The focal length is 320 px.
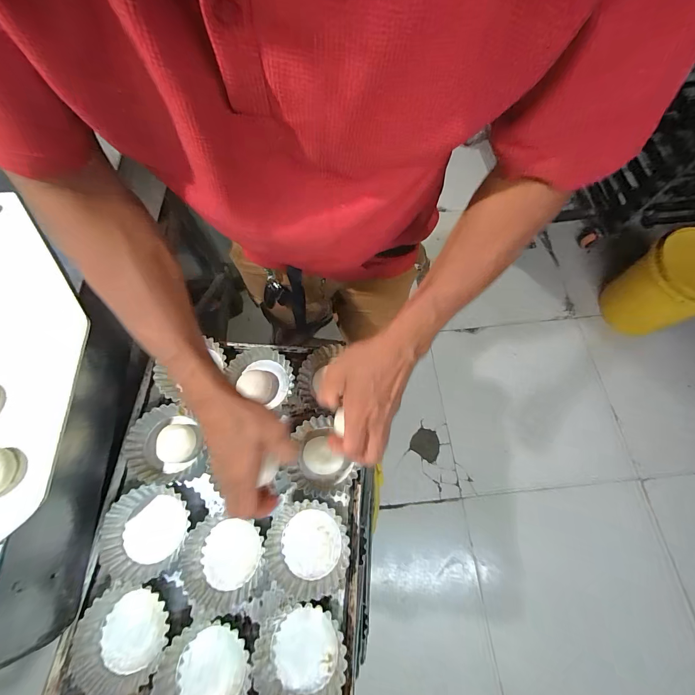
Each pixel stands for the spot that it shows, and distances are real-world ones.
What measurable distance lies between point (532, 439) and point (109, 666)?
1.203 m

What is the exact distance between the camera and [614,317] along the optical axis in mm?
1278

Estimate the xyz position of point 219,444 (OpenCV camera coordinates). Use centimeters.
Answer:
(-12.3, 9.3, 30.8)

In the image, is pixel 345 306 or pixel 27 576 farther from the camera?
pixel 345 306

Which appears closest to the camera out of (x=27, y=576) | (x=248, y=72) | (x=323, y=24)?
(x=323, y=24)

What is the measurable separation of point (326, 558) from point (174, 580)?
18.9 cm

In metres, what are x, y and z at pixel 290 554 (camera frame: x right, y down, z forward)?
(-0.071, 0.259, 0.400)

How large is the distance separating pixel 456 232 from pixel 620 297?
4.534 feet

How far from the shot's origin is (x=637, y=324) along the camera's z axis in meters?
1.183

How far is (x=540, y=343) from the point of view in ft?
4.156

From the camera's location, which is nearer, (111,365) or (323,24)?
(323,24)

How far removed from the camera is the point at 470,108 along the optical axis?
19.7 centimetres

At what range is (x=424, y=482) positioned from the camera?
3.512 feet

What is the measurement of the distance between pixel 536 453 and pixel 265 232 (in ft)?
3.890

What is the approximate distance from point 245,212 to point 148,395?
1.110 ft

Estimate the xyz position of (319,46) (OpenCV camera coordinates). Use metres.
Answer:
(-0.014, -0.153, 0.162)

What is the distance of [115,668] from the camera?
36.0cm

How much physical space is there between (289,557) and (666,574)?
4.186 feet

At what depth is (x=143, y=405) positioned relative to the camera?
0.460 meters

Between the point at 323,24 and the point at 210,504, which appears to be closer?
the point at 323,24

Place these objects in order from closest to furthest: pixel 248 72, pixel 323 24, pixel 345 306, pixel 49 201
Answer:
1. pixel 323 24
2. pixel 248 72
3. pixel 49 201
4. pixel 345 306

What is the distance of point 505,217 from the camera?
0.941 feet

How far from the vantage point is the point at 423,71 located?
17.6cm
